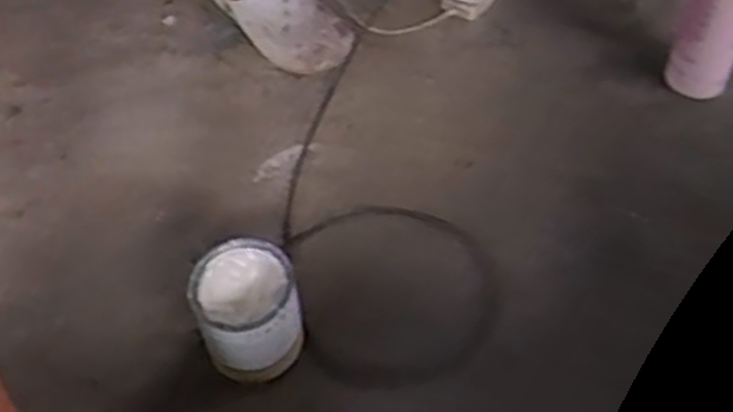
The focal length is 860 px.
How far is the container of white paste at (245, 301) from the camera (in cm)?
86.7
